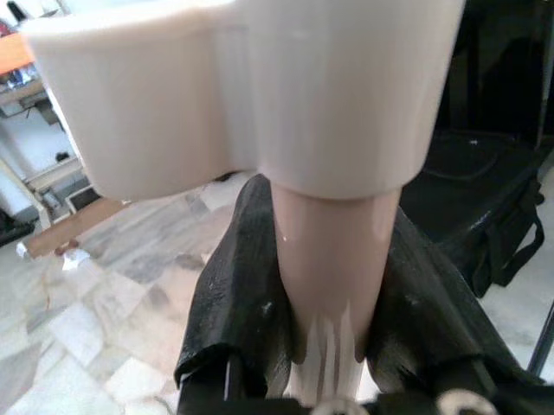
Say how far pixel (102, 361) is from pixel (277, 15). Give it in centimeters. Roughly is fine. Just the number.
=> 120
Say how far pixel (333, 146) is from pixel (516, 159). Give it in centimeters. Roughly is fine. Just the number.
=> 99
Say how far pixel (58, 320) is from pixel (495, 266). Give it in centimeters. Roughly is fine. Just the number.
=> 137
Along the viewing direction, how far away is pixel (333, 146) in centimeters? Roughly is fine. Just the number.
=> 6
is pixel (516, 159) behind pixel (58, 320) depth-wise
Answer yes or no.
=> no
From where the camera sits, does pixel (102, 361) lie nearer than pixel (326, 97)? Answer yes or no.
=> no
